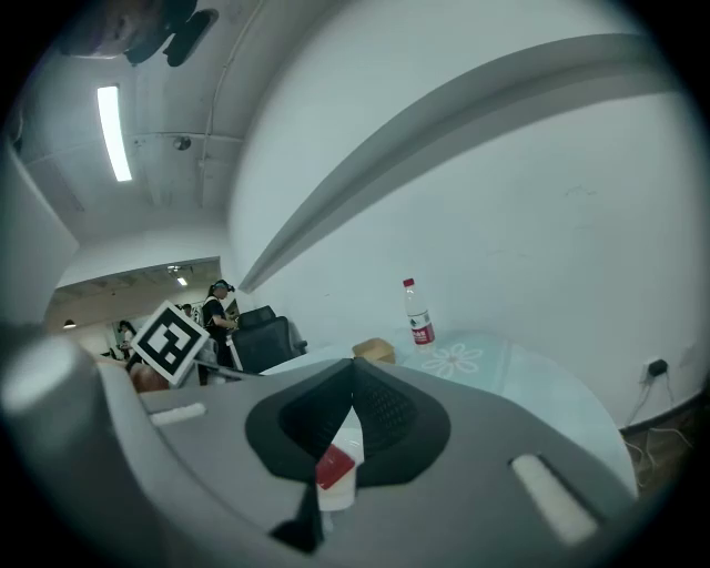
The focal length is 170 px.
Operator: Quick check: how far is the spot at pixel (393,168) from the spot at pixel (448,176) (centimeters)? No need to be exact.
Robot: 24 centimeters
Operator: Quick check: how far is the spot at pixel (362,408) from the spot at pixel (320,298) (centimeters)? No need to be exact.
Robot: 108 centimeters
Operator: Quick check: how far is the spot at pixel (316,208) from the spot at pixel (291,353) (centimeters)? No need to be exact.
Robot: 115 centimeters
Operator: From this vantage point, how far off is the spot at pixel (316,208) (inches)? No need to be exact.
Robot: 36 inches
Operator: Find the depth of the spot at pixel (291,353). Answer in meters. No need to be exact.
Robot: 1.30 meters
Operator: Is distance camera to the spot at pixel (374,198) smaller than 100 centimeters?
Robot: yes
